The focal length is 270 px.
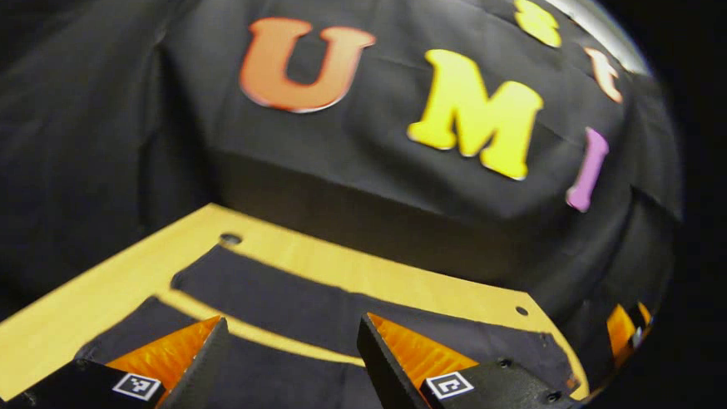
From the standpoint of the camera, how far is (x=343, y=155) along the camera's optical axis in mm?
591

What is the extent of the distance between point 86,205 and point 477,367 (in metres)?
0.782

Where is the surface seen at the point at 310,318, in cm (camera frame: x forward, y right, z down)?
(40.1, -8.0, 21.8)

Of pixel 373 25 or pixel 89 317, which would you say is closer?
pixel 89 317

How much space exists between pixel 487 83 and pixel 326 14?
451mm

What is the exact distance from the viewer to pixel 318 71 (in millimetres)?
546

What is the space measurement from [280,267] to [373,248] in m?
0.235

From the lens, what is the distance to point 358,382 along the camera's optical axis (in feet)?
0.954

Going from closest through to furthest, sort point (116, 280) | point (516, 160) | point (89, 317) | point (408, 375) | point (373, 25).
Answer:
point (408, 375), point (89, 317), point (116, 280), point (373, 25), point (516, 160)

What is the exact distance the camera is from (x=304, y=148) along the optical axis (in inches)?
22.81

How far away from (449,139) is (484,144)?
0.099 metres

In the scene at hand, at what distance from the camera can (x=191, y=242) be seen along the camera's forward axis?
508mm

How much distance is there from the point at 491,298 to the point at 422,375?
741 millimetres

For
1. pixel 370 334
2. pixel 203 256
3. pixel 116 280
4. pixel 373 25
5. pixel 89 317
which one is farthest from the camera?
pixel 373 25

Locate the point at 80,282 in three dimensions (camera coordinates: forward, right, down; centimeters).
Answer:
(22.6, -45.0, 14.8)

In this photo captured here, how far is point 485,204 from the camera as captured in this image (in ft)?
2.082

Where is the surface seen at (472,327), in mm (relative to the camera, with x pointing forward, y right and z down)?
(504, 263, 302)

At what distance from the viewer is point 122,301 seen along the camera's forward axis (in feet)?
0.824

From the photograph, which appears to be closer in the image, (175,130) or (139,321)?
(139,321)

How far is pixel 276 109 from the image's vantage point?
55.5cm

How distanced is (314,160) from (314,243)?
10.28 inches

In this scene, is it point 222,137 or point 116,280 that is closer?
point 116,280

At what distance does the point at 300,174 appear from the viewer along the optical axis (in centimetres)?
59.0
